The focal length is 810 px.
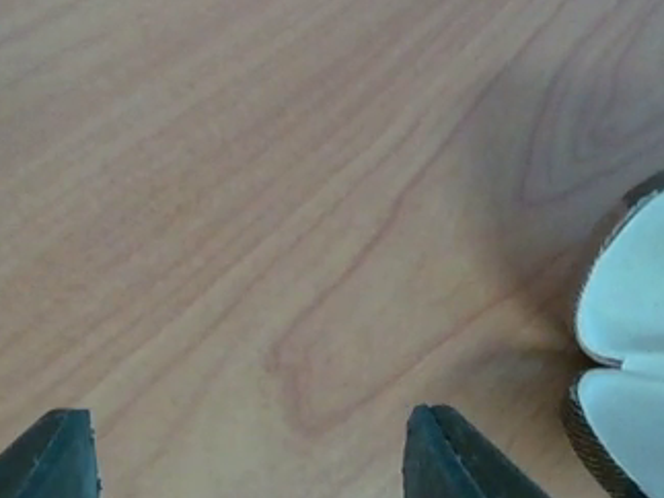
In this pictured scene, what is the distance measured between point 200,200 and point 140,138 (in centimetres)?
2.0

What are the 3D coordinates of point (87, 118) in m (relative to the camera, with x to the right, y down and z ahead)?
(-0.056, -0.030, 0.179)

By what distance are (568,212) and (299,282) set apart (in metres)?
0.09

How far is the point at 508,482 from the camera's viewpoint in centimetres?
7.6

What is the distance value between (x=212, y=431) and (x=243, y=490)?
0.048 ft

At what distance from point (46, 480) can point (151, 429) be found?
100 mm

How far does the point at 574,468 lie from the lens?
0.22 meters

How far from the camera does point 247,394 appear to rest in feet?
0.61

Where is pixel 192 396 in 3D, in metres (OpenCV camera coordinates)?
(-0.031, 0.032, 0.179)

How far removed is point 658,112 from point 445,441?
212 mm

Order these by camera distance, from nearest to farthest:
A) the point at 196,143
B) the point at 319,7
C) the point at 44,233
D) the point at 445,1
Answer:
the point at 44,233
the point at 196,143
the point at 319,7
the point at 445,1

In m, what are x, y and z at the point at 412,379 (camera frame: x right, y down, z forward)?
(0.019, 0.032, 0.206)

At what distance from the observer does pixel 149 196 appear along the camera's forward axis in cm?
18.3

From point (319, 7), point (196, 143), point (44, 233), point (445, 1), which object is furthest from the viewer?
point (445, 1)

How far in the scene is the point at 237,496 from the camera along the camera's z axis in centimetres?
18.0

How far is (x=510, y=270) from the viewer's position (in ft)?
0.74

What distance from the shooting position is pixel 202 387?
18.1 centimetres

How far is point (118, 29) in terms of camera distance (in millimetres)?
186

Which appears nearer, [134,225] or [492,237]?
[134,225]

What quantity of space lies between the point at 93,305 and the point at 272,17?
3.48 inches

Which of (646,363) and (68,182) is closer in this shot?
(68,182)

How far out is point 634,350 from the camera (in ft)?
0.75

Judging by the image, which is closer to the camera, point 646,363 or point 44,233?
point 44,233
